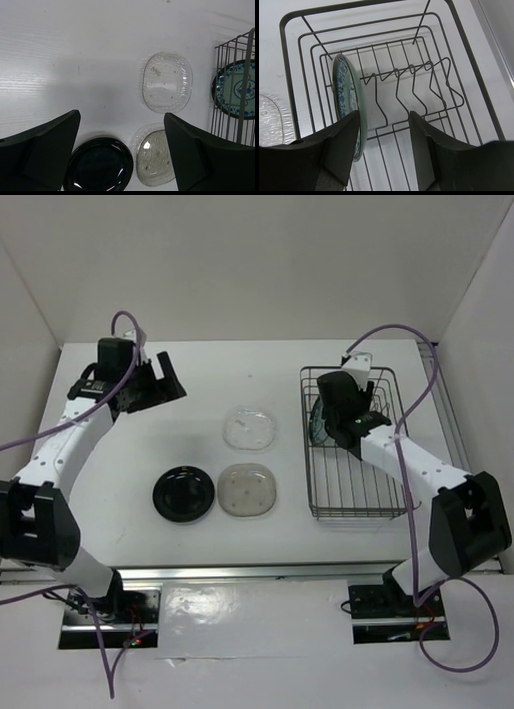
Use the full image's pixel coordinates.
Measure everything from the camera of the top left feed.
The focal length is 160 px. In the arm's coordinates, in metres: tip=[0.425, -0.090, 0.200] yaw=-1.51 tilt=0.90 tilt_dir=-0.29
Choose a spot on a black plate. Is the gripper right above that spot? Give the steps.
Black plate: pixel (98, 165)
Spot straight below the gripper: (88, 100)
Error right in the image ≈ 0.020 m
Error up in the image ≈ -0.137 m
Image right, in the arm's axes = (cos(yaw), sin(yaw)) = (cos(-1.51), sin(-1.51)) = (0.061, -0.998)
Image up, in the arm's axes = (-sin(yaw), cos(yaw)) = (0.998, 0.061)
Move = error right × image right + error up × image up = 0.020 × (0.061, -0.998) + (-0.137) × (0.998, 0.061) = (-0.136, -0.028) m
Target = tip + move = (0.425, -0.090) + (-0.136, -0.028) = (0.289, -0.118) m
Length of the move = √((-0.136)² + (-0.028)²) = 0.139 m
Lined up (within 0.02 m)? 0.139 ≥ 0.02, so no
